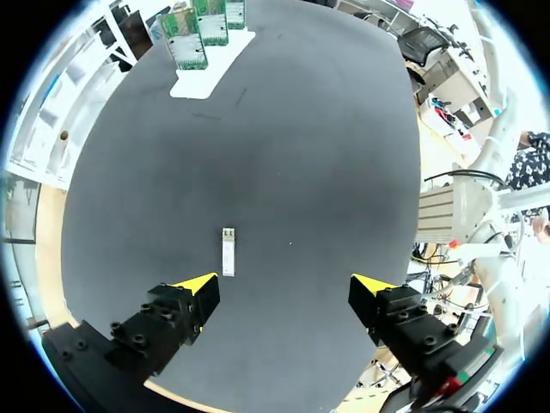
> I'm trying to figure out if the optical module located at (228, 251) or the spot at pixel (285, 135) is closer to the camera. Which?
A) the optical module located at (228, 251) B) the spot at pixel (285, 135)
A
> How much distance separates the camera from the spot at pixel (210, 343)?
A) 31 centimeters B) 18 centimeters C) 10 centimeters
B
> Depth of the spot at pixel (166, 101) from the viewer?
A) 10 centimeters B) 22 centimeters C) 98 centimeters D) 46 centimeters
B
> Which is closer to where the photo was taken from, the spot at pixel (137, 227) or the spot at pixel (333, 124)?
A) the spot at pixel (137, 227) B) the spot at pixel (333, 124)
A
